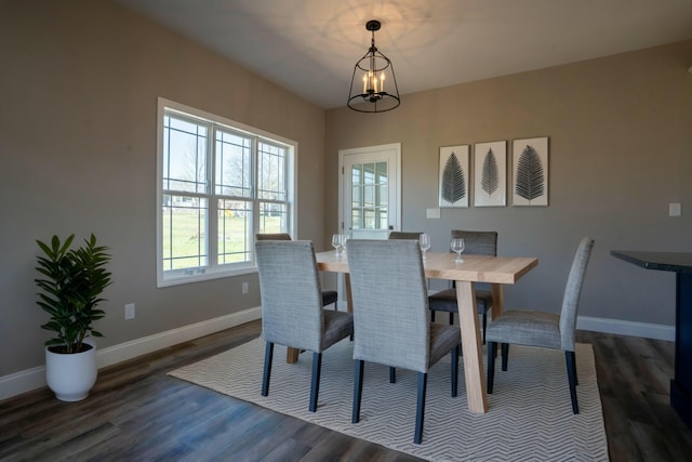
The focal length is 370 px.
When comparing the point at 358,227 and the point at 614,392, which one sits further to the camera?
the point at 358,227

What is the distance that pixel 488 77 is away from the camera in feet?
13.2

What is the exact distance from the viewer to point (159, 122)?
9.85ft

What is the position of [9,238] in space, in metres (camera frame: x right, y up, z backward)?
(-1.97, -0.04, -2.18)

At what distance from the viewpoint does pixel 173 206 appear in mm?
3215

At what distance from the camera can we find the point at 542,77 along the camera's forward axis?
380cm

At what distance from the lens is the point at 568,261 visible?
3.71 m

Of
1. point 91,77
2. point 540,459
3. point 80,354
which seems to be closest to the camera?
point 540,459

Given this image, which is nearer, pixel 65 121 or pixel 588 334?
pixel 65 121

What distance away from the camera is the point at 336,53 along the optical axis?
11.3 ft

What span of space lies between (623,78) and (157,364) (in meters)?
4.68

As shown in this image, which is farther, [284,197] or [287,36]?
[284,197]

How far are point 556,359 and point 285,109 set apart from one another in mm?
3688

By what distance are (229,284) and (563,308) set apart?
288cm

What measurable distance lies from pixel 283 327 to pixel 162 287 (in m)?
1.47

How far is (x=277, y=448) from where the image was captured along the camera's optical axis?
1.69 metres

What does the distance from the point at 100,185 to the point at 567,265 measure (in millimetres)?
4142

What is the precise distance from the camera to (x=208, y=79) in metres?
3.42

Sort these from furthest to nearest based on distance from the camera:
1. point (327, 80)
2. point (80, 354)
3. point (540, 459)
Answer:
point (327, 80) > point (80, 354) > point (540, 459)

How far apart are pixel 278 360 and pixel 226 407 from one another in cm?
74

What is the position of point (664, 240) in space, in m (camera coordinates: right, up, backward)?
(2.87, -0.09, -3.35)

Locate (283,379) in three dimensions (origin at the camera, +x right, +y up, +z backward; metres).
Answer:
(-0.41, -0.97, -2.45)

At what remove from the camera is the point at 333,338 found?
212cm
